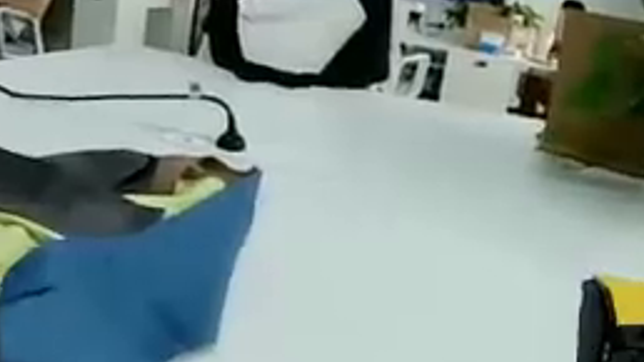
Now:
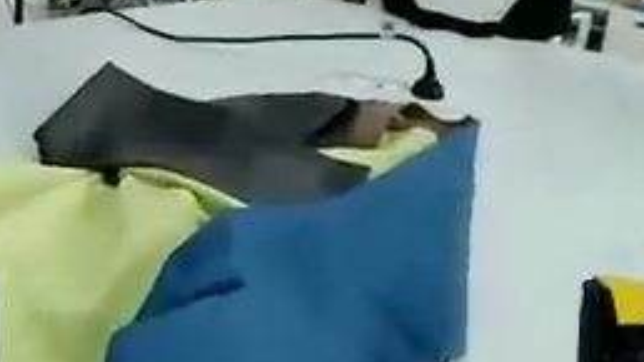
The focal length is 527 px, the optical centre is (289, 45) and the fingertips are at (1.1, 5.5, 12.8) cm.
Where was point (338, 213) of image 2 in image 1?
[135, 244]
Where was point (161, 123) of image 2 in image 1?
[2, 177]
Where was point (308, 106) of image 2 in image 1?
[118, 160]
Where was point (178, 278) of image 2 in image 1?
[12, 285]
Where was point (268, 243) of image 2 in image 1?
[73, 263]
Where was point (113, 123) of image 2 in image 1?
out of view
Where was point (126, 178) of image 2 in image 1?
out of view
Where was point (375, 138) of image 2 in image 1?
[172, 186]
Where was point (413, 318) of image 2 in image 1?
[179, 316]
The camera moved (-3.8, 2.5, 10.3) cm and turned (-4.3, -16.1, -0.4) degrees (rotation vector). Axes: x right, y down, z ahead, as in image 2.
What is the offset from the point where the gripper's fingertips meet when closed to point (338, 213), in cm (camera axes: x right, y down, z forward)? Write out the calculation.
Match in image 1: (135, 244)
Lens distortion: too large to triangulate
Estimated depth ≈ 27.3 cm
Right of the camera ≈ 2.6 cm
Down from the camera ≈ 9.0 cm
From the fingertips = (right, down, depth) − fingertips = (2.6, 9.0, 27.3) − (1.1, 5.5, 12.8) = (1.5, 3.5, 14.5) cm
If I closed now, would that point be between the fingertips? no
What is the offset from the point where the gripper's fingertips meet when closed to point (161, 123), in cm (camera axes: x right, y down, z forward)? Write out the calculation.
Match in image 1: (2, 177)
Lens distortion: too large to triangulate
Estimated depth ≈ 34.1 cm
Right of the camera ≈ -8.5 cm
Down from the camera ≈ 5.2 cm
From the fingertips = (right, down, depth) − fingertips = (-8.5, 5.2, 34.1) − (1.1, 5.5, 12.8) = (-9.6, -0.3, 21.3) cm
If I closed now, would that point be between the fingertips? no
